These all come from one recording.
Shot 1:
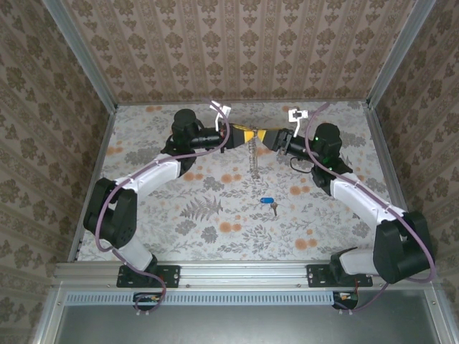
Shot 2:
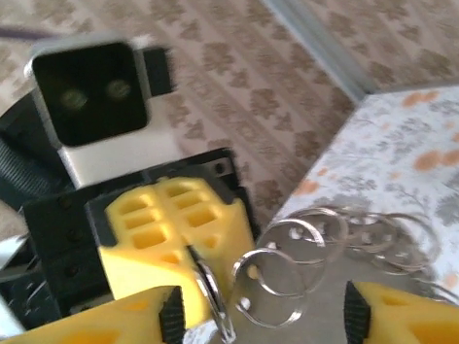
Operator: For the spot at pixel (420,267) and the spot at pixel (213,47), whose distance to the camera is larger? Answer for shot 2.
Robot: spot at pixel (213,47)
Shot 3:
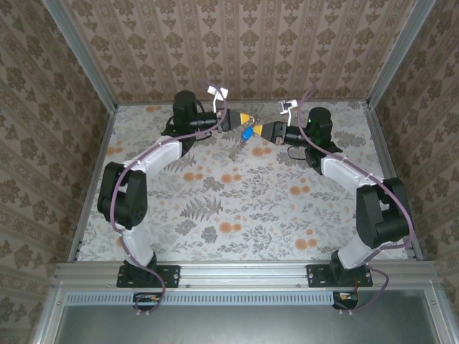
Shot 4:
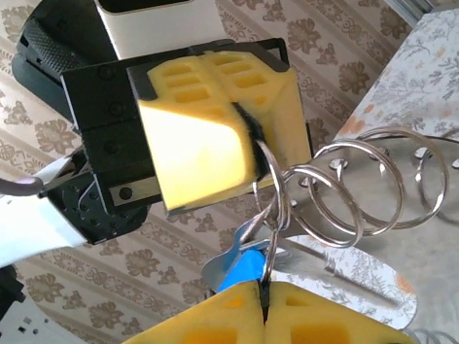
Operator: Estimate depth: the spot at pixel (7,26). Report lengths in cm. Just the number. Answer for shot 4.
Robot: 65.7
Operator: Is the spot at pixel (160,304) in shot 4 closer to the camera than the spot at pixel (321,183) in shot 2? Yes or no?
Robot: no
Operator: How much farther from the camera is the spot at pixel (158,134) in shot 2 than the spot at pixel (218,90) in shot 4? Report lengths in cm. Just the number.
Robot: 7.1
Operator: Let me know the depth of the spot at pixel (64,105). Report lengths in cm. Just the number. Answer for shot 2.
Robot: 15.7
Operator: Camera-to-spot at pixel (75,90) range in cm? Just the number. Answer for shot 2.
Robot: 15.6
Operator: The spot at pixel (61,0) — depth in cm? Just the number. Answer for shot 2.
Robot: 67.7
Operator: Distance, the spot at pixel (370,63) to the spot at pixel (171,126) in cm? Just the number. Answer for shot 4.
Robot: 74.6
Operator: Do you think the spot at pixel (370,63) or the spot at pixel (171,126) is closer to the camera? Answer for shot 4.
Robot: spot at pixel (171,126)
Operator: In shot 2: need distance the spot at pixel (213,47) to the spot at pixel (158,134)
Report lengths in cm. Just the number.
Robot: 62.2
